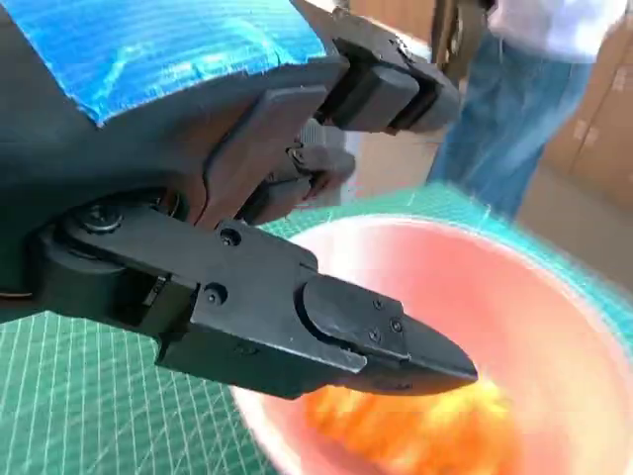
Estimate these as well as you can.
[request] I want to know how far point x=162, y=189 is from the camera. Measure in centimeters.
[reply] 6.6cm
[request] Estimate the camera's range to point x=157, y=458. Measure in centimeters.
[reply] 22.9cm
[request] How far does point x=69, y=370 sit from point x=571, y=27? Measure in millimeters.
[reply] 809mm
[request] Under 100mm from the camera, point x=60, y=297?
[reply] yes
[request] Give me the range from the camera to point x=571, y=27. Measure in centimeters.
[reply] 61.9cm
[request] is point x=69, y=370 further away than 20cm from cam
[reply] yes
